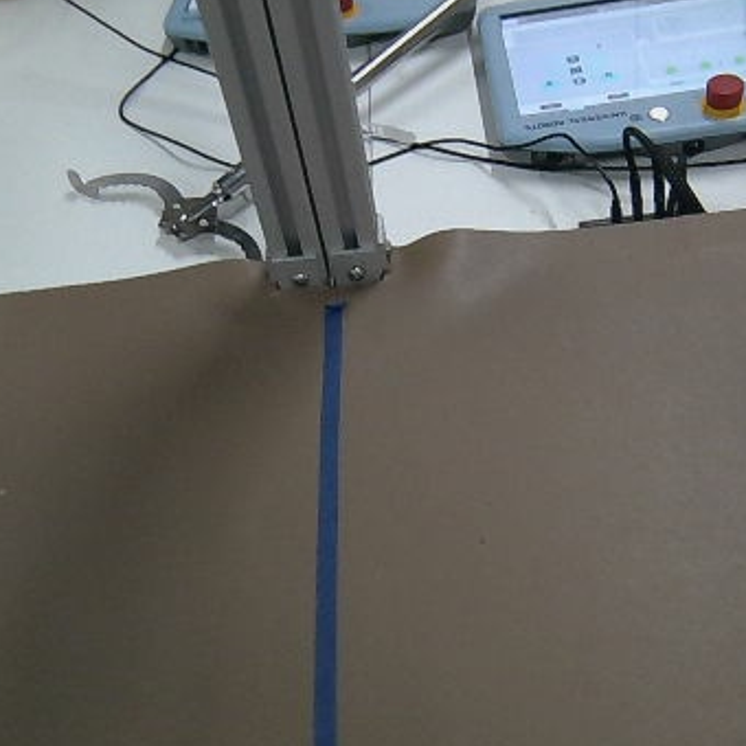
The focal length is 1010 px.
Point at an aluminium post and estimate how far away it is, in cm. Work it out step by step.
Position in the image: (295, 106)
Edge pixels: (228, 117), (357, 91)
Apparent size = √((357 - 228)² + (117 - 91)²) = 132 px
True size ≈ 6.5 cm
Distance = focal length × true size / apparent size = 1010 × 6.5 / 132 = 49.7 cm
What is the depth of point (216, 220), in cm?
79.6
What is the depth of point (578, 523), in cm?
48.0
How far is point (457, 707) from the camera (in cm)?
43.0
